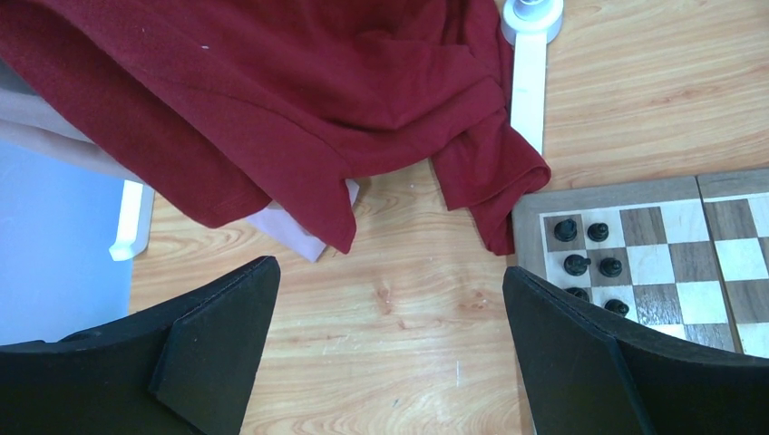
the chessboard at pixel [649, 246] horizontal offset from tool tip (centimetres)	right 20.4
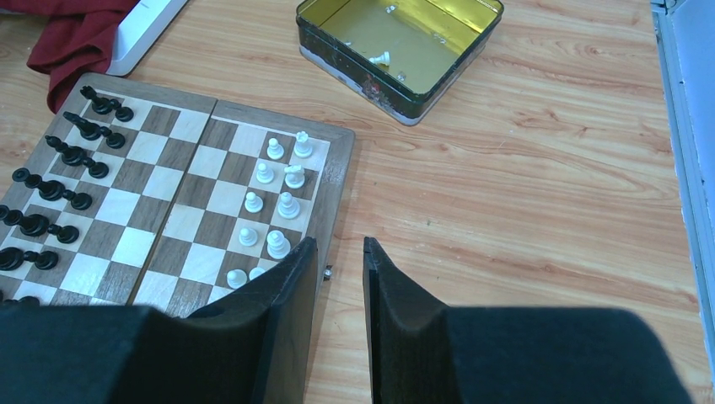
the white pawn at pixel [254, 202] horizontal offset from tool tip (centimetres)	left 8.3
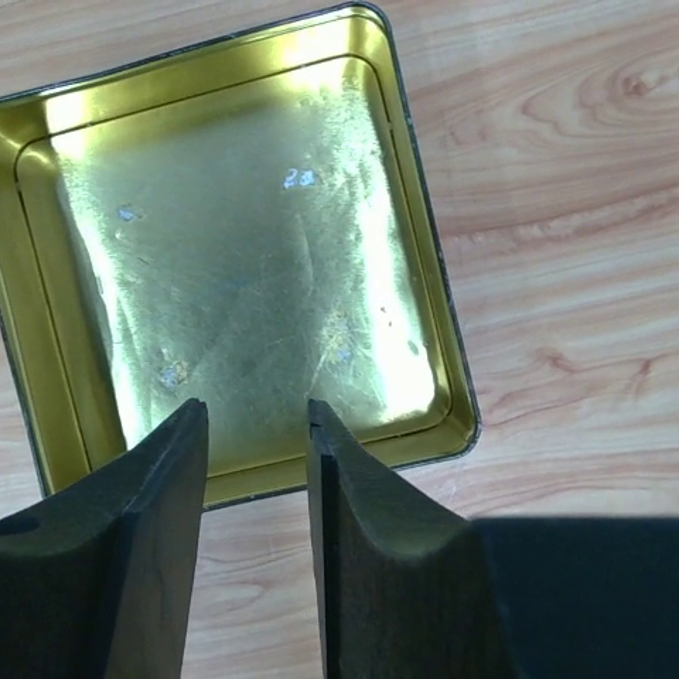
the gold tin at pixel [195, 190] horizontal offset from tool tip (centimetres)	left 3.3
